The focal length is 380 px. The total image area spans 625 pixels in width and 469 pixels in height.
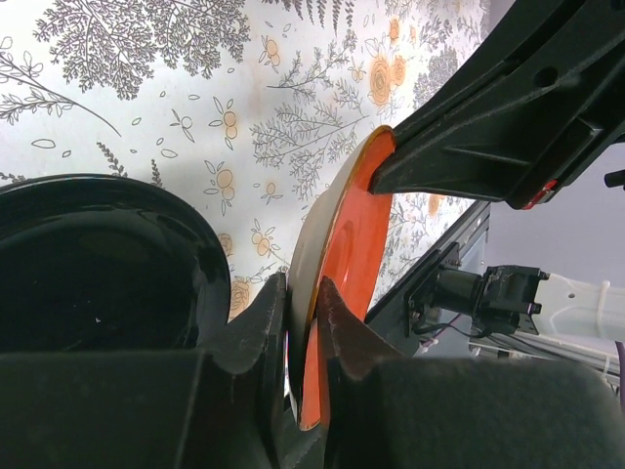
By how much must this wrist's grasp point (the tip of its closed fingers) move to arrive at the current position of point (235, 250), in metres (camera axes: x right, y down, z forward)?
(-0.045, -0.010, 0.108)

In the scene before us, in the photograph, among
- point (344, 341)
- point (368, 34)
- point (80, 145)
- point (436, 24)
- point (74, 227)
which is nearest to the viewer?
point (344, 341)

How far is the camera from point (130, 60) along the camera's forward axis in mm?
184

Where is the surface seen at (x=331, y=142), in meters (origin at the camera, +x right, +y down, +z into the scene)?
(0.023, -0.081, 0.323)

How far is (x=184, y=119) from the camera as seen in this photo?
0.21m

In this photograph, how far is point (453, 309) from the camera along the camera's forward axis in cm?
55.3

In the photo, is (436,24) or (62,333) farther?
(436,24)

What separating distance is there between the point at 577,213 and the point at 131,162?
760 millimetres

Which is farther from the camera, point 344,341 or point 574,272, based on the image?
point 574,272

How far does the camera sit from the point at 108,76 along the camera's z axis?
0.581ft

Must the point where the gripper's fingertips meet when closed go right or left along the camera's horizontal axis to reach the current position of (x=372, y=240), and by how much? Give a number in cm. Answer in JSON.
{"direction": "right", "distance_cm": 3.6}

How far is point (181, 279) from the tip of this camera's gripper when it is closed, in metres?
0.08

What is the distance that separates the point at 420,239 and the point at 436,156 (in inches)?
14.10

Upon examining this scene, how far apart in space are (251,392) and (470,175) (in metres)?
0.18

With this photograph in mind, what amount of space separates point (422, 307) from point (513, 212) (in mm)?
357

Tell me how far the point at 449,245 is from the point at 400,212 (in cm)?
20.6

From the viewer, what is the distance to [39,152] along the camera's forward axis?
160 mm

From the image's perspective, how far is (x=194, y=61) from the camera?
21.1cm

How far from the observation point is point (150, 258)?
0.18 metres

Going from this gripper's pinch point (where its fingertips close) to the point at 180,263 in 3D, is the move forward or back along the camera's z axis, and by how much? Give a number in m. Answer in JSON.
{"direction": "forward", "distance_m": 0.044}

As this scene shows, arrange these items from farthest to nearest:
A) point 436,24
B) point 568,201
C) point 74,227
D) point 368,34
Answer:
point 568,201 > point 436,24 > point 368,34 > point 74,227

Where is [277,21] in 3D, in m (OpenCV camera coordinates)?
(-0.018, -0.145, 0.254)

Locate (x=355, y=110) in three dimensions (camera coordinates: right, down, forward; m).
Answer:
(0.046, -0.115, 0.345)

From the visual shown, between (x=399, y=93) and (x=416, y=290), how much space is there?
0.25 meters

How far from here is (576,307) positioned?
440 mm

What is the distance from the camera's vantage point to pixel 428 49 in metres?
0.44
